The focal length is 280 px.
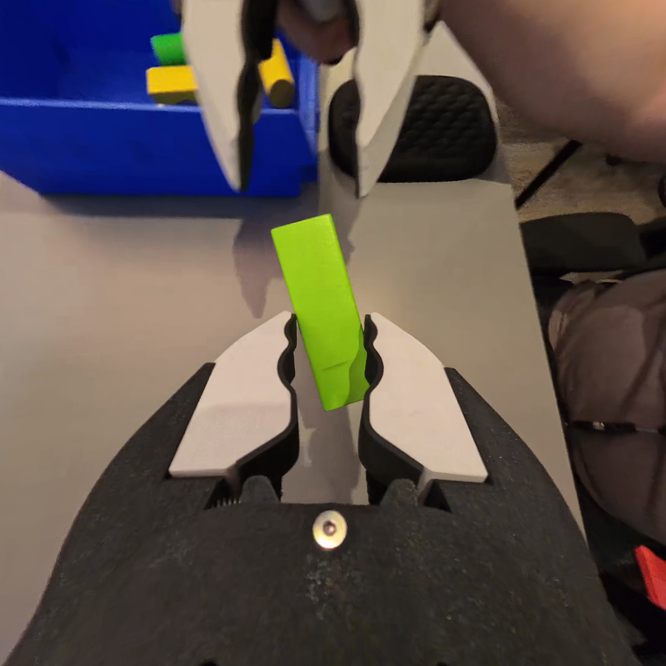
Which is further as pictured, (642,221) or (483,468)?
(642,221)

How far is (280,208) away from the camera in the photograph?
0.955 feet

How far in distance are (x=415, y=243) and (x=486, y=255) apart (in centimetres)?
7.6

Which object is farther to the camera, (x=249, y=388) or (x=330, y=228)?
(x=330, y=228)

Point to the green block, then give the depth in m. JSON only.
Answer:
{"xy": [317, 288], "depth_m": 0.132}

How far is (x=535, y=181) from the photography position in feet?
2.45

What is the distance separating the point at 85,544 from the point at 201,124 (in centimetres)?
24.5

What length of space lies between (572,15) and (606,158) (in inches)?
59.06

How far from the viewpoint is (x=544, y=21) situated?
0.20 m

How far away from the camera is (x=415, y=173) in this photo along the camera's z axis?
0.30 m

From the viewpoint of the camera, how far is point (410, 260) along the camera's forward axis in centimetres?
28.6

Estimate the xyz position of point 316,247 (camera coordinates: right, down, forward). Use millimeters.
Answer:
(-8, -40, 131)

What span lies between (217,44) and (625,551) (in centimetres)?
66.7

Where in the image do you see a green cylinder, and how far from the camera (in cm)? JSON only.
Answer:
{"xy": [167, 48], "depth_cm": 28.8}

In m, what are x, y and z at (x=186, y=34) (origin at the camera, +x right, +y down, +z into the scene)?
(-0.055, -0.112, 0.105)

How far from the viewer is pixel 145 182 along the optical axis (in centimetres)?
26.5

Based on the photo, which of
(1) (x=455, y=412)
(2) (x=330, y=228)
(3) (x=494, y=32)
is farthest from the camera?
(3) (x=494, y=32)

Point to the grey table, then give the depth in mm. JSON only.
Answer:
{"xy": [108, 288], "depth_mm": 264}

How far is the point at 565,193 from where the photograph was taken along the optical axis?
1.19m

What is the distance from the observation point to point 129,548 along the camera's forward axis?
0.05 meters
